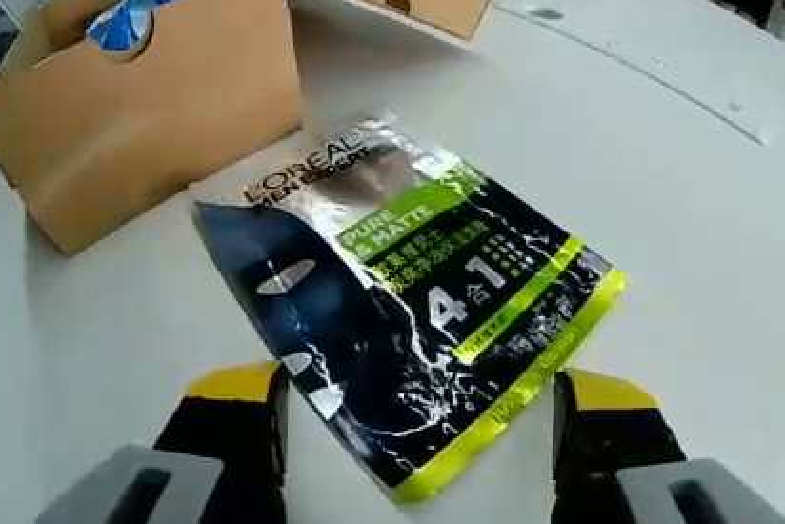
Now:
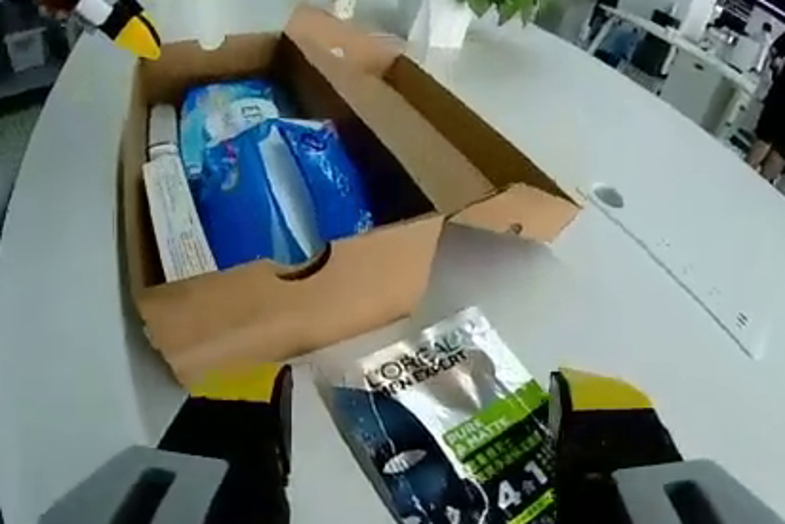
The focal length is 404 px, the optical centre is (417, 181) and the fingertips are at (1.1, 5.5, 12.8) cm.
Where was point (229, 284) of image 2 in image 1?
[57, 73]
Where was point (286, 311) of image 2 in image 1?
[135, 113]
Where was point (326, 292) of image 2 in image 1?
[171, 81]
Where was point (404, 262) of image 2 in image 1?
[251, 31]
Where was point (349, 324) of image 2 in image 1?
[219, 135]
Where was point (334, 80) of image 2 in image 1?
out of view
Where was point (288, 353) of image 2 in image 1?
[163, 187]
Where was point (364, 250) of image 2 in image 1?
[191, 14]
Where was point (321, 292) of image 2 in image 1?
[164, 81]
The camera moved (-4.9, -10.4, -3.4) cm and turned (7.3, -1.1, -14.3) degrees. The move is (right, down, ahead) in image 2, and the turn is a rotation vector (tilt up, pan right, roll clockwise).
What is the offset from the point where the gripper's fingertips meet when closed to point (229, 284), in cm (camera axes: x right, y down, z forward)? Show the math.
Same point in image 1: (57, 73)
Lens distortion: too large to triangulate
Depth by eye ≈ 14.8 cm
Right of the camera ≈ -7.7 cm
Down from the camera ≈ 4.2 cm
Offset = (right, down, depth) - fingertips = (-7.7, 4.2, 14.8) - (1.1, 5.5, 12.8) = (-8.8, -1.3, 2.0) cm
If I closed now, would that point be between the fingertips? no
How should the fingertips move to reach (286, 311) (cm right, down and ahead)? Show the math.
Same point in image 1: (135, 113)
Lens distortion: too large to triangulate
Depth by eye ≈ 17.9 cm
Right of the camera ≈ -6.3 cm
Down from the camera ≈ 6.2 cm
Offset = (right, down, depth) - fingertips = (-6.3, 6.2, 17.9) - (1.1, 5.5, 12.8) = (-7.4, 0.7, 5.1) cm
If I closed now, would that point be between the fingertips? no
